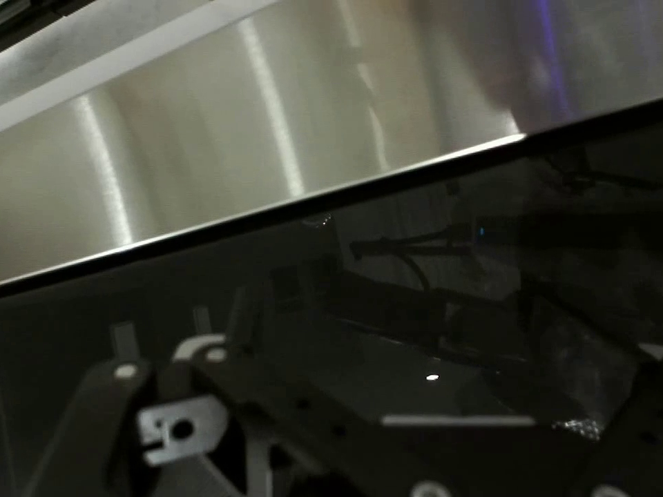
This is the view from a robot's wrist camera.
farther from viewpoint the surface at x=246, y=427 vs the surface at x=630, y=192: the surface at x=630, y=192
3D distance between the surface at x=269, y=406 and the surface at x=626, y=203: 12.5 cm
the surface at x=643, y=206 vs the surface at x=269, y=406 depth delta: 6.5 cm
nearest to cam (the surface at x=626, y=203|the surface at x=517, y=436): the surface at x=517, y=436
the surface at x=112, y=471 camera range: 7.9 cm
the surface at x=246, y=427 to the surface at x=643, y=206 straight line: 13.1 cm
